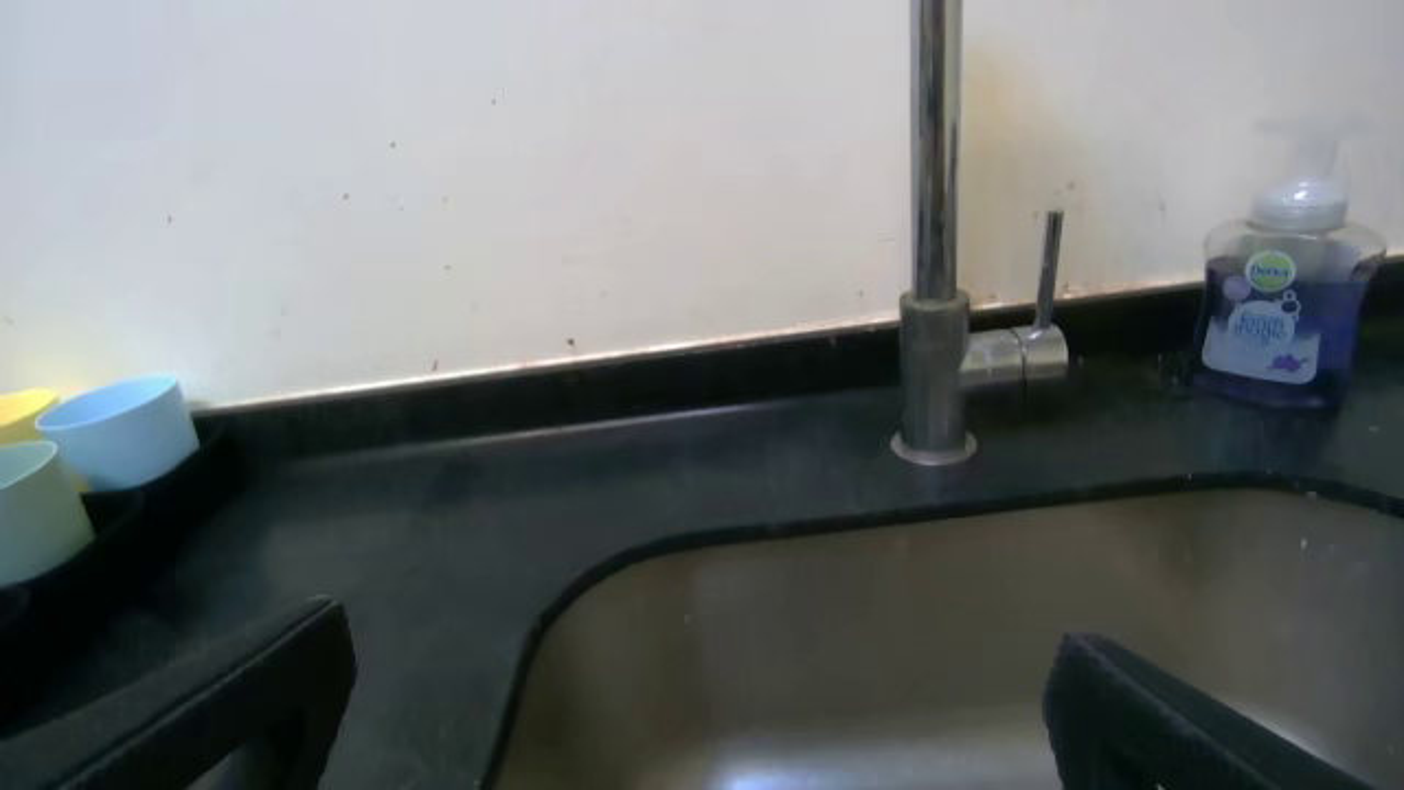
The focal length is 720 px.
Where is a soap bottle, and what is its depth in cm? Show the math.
Location: (1295, 260)
Opposite edges: (1253, 400), (1328, 125)
Span in pixels = √((1328 - 1253)² + (400 - 125)²) = 285 px
Real span ≈ 17.2 cm
Distance = focal length · real span / span in pixels = 720 · 17.2 / 285 = 43.5 cm
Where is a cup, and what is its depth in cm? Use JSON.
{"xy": [119, 429], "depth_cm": 45.1}
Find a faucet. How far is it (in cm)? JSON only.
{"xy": [957, 360], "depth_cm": 39.4}
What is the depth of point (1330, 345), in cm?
40.5
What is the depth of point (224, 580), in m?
0.423
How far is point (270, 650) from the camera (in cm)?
8.1
